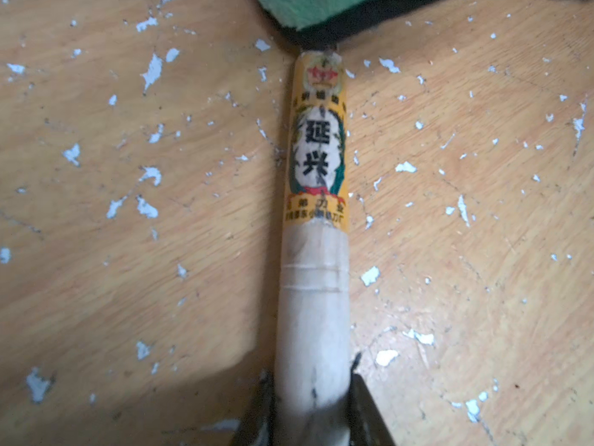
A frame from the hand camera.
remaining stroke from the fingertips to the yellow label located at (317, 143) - 1.6 in
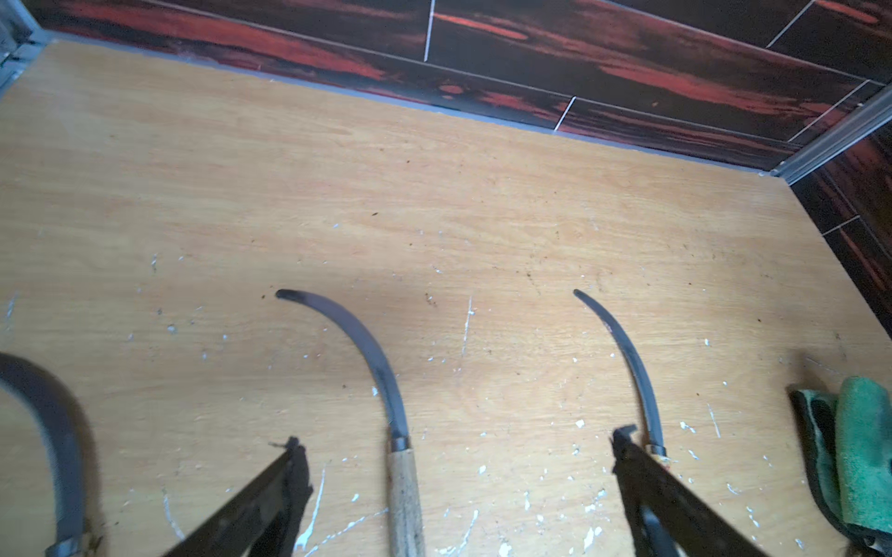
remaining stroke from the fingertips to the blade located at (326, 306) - 7.2 in
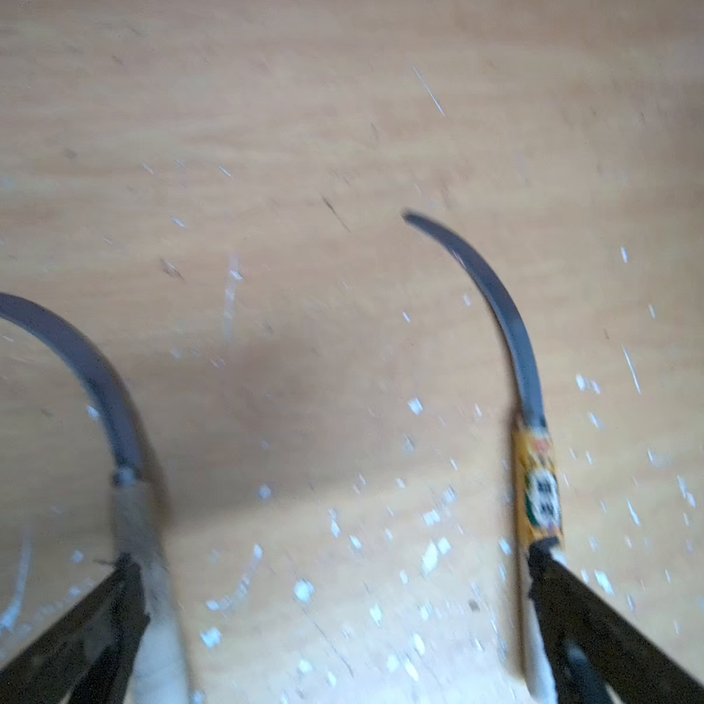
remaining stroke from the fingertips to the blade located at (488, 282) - 8.4 in
